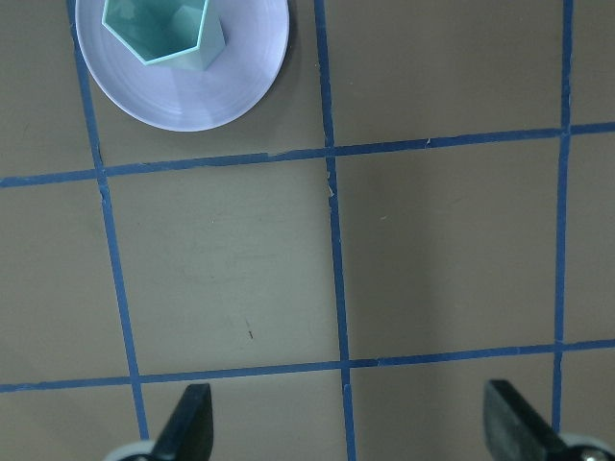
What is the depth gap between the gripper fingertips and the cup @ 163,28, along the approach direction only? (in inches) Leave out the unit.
11.7
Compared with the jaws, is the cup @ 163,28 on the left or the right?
left
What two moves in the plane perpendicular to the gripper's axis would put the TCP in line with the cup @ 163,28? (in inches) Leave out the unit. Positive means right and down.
(-6.2, -8.8)
